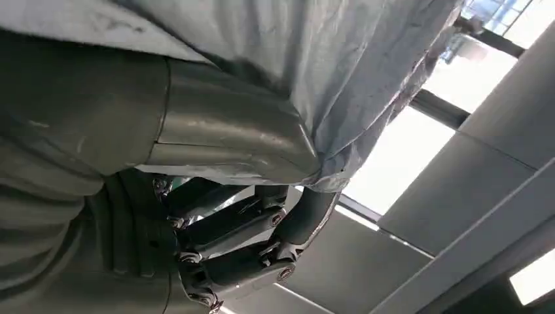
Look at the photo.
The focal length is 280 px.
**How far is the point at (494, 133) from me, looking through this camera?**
2.26 m

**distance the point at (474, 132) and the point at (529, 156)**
0.43 m

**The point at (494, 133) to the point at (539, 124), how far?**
0.28 m

